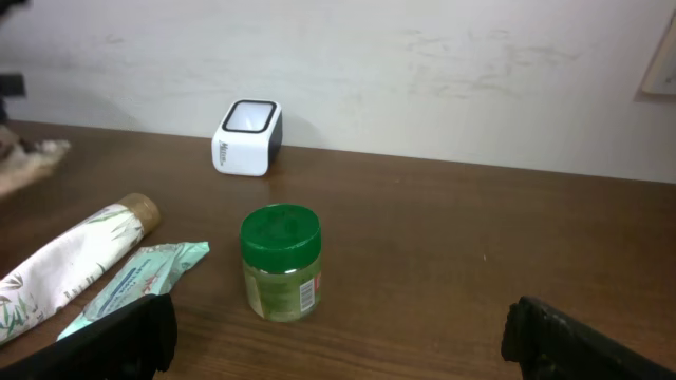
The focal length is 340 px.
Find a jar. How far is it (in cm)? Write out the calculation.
Pixel: (280, 232)
Edge pixels: (280, 204), (280, 321)
Apparent span = 321 - 204 = 117 px
True span ≈ 10.1 cm
Distance from the camera = focal length × true span / apparent span = 340 × 10.1 / 117 = 29.4 cm
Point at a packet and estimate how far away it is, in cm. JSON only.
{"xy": [151, 272], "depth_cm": 29.5}
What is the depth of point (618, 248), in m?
0.403
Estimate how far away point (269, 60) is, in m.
0.589
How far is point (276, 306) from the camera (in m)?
0.285
